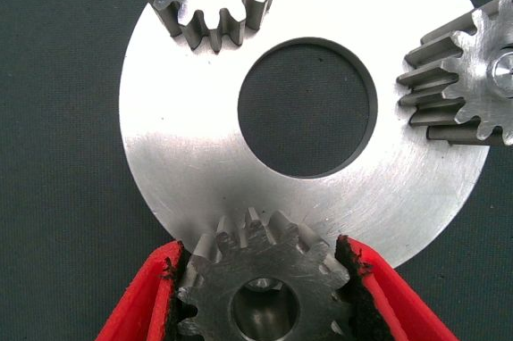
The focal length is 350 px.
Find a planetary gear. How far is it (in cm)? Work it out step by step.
Pixel: (460, 82)
Endpoints: (455, 20), (455, 143)
Apparent span = 143 - 20 = 123 px
True span: about 3.7 cm
Distance from the camera = focal length * true span / apparent span = 350 * 3.7 / 123 = 10.5 cm
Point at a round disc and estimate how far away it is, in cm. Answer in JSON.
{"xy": [357, 4], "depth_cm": 11.9}
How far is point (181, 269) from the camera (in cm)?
8.8
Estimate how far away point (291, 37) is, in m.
0.121
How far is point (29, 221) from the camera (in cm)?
13.4
